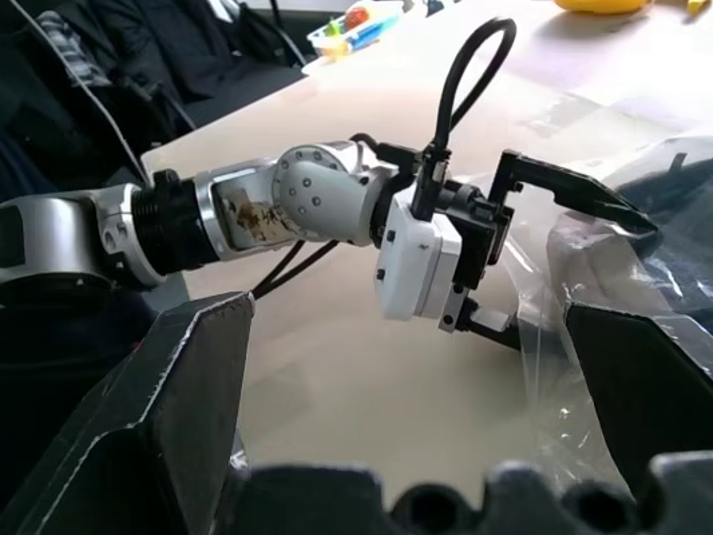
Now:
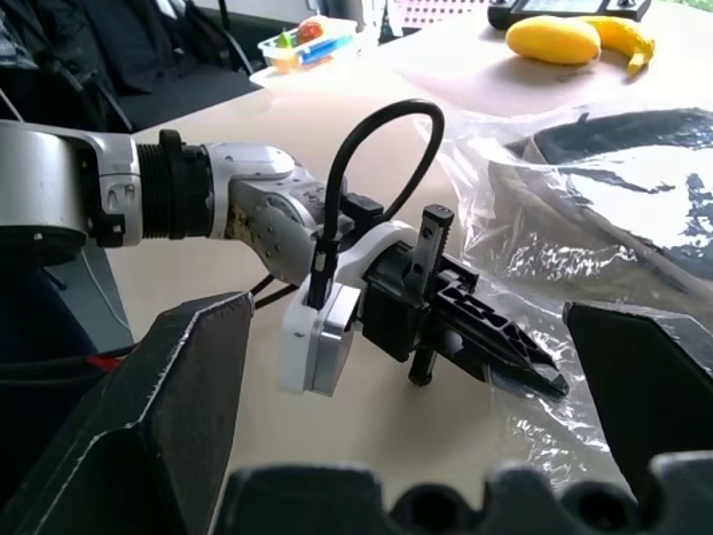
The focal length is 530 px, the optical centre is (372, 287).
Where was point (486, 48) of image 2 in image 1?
[533, 7]
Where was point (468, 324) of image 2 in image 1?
moved
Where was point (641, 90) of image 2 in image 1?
[703, 28]
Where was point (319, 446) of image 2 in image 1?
[372, 402]
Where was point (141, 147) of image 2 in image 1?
moved
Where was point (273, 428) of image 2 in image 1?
[329, 389]
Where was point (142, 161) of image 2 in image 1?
moved
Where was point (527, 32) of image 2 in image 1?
out of view
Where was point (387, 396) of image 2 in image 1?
[436, 353]
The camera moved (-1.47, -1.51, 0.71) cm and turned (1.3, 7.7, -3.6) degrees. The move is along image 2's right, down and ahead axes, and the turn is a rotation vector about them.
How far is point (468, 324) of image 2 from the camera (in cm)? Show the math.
Same point in image 1: it moved, so can't triangulate
Depth by eye: about 24.6 cm
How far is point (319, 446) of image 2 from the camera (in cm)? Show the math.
Same point in image 1: (372, 402)
Lens distortion: small
Corrected for the turn = (372, 402) rotated by (-1.3, -7.7, 3.6) degrees = (292, 413)
Disparity in y = 413 - 446 = -33 px
Pixels from centre = 413 - 287 = 126 px
Depth = (focal length * move down - pixels from centre * move ahead) / disparity = (530 * (-1.51) - 126 * 0.71) / (-33) = (-800.3 - 89.46) / (-33) = -889.76 / (-33) = 27.0 cm
